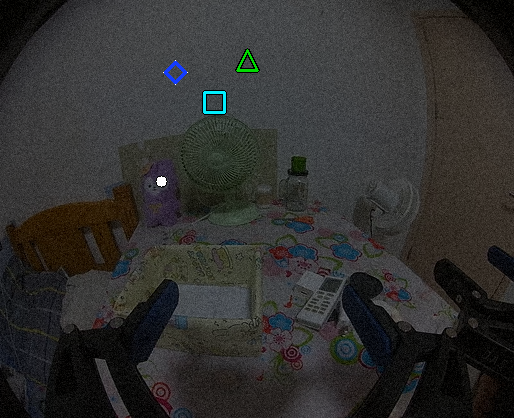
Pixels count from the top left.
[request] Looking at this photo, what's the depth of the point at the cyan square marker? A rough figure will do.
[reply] 57 centimeters.
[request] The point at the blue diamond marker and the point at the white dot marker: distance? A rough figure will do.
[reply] 39 centimeters.
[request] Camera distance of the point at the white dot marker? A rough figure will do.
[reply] 57 centimeters.
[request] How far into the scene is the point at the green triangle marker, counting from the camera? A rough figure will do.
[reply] 52 centimeters.
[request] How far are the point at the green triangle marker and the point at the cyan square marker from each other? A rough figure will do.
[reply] 20 centimeters.
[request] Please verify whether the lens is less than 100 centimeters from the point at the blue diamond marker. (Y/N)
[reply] Y.
